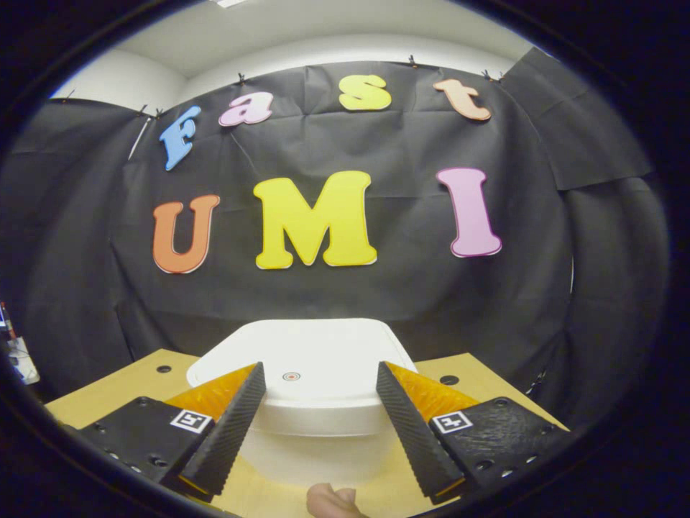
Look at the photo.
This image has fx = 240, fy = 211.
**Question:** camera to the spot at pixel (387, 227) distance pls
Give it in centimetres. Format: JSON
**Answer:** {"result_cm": 61.4}

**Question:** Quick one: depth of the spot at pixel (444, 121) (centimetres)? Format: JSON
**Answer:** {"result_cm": 58.2}

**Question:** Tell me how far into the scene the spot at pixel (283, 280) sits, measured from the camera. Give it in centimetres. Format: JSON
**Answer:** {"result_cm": 63.3}

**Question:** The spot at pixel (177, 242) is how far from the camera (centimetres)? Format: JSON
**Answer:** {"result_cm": 63.6}

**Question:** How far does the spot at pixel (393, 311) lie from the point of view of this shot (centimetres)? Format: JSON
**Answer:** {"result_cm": 60.2}

